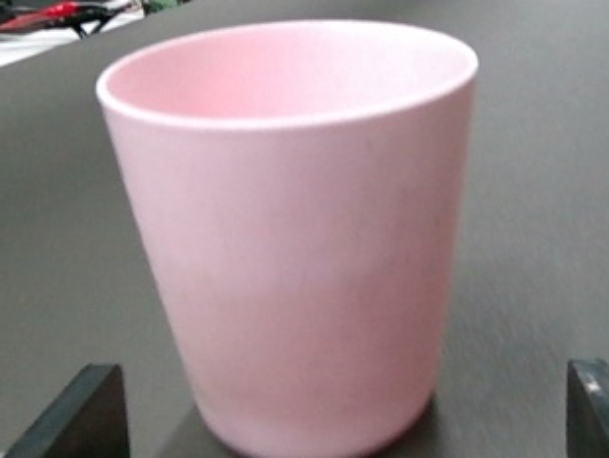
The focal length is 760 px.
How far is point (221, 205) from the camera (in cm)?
13.1
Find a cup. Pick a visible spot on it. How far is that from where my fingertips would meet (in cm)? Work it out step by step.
Where the fingertips would meet: pixel (351, 414), depth ≈ 16.4 cm
Cup: pixel (289, 152), depth ≈ 12.5 cm
Ahead = object depth − fingertip depth = 12.5 − 16.4 = -3.9 cm
Right of the fingertips ≈ -0.8 cm
Down from the fingertips ≈ -5.8 cm
Distance = √(ahead² + right² + down²) = √((-3.9)² + (-0.8)² + (-5.8)²) = 7.0 cm
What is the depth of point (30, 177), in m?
0.318
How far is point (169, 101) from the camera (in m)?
0.169
